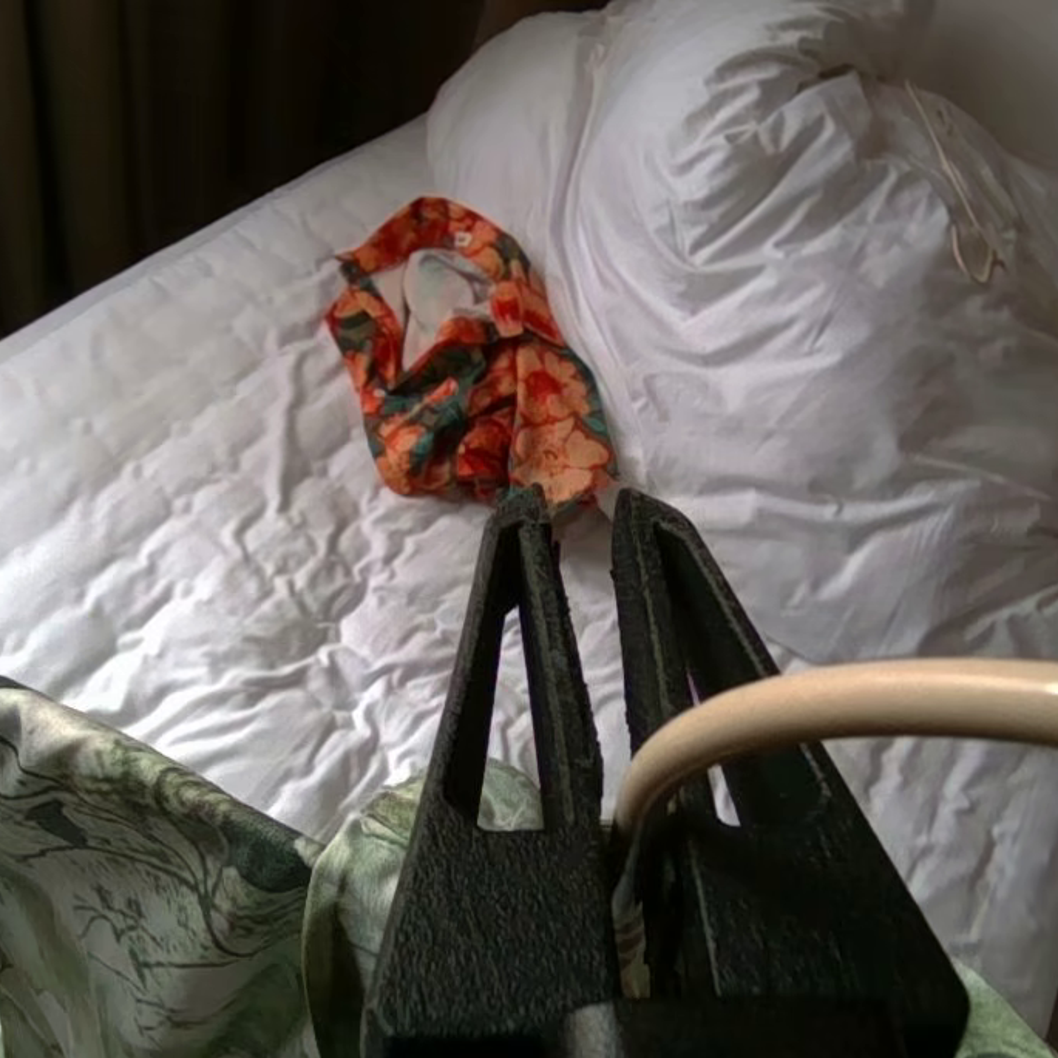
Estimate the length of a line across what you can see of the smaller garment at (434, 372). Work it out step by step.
Real size ≈ 22.3 cm
Opposite edges: (359, 398), (558, 330)
Apparent size = √((558 - 359)² + (398 - 330)²) = 210 px
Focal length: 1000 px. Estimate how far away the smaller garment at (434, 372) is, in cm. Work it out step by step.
Depth = focal length · real size / apparent size = 1000 · 22.3 / 210 = 106.2 cm
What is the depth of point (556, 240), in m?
1.103
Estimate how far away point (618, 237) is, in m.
1.018
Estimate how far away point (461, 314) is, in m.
1.019
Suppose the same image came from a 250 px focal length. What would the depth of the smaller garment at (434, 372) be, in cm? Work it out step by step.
Depth = focal length · real size / apparent size = 250 · 22.3 / 210 = 26.5 cm
